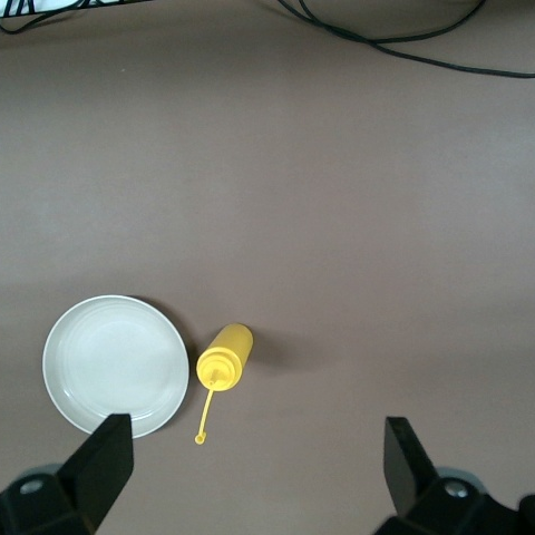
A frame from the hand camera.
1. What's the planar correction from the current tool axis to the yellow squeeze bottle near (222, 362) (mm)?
56 millimeters to the left / 68 millimeters down.
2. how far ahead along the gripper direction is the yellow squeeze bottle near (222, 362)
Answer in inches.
10.8 inches.
